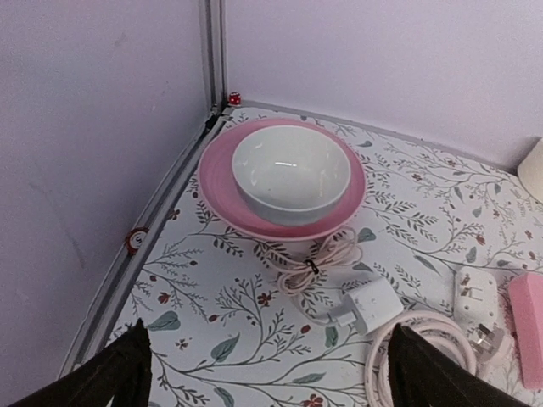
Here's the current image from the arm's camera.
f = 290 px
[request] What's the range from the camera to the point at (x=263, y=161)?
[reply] 313 millimeters.
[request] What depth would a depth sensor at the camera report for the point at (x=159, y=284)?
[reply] 263 millimeters.
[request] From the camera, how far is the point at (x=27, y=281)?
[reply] 188 millimeters.
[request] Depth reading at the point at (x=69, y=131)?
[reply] 213 millimeters.
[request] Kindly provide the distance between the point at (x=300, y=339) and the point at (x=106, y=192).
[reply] 253 millimeters.
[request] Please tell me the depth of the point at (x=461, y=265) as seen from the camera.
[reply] 286 millimeters.
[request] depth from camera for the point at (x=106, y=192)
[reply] 288 millimeters.
